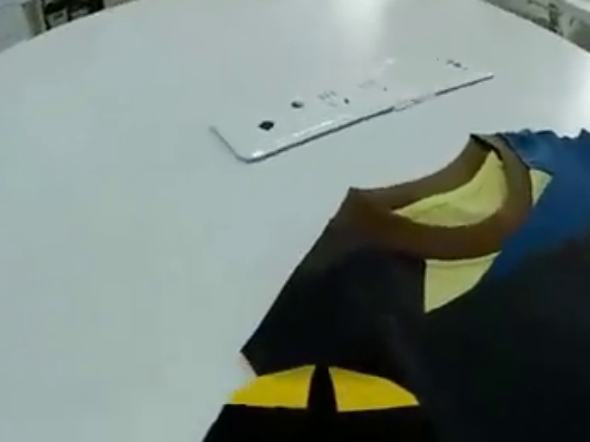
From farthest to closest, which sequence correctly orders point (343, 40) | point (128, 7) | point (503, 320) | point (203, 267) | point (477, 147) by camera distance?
1. point (128, 7)
2. point (343, 40)
3. point (477, 147)
4. point (203, 267)
5. point (503, 320)

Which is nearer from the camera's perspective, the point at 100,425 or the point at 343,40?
the point at 100,425

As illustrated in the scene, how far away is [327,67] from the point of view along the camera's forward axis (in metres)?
0.308

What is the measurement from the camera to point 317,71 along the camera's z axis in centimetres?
30.1

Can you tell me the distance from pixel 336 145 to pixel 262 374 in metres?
0.152

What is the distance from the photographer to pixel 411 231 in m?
0.167

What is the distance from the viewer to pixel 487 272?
15.3 centimetres

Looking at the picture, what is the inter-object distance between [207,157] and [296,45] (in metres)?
0.200

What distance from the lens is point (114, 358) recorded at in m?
0.131

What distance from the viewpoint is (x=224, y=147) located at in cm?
22.5

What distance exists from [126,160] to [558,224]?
0.889 ft

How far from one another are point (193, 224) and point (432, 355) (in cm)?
12.9

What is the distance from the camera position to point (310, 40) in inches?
14.13

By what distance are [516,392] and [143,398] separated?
0.147 metres

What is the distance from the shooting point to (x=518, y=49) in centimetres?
40.6

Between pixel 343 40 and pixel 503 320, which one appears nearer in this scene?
pixel 503 320

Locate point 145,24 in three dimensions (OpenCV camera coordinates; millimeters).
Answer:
(-218, -277, 432)

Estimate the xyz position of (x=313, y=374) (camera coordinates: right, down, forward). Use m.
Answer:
(0.006, 0.050, 0.111)

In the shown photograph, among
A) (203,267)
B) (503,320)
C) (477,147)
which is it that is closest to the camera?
(503,320)

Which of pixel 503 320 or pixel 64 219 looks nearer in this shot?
pixel 503 320

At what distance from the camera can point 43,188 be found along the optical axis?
0.661 feet

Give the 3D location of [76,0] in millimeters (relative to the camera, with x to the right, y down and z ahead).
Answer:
(-2626, -2548, 3103)

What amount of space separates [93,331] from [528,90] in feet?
1.376
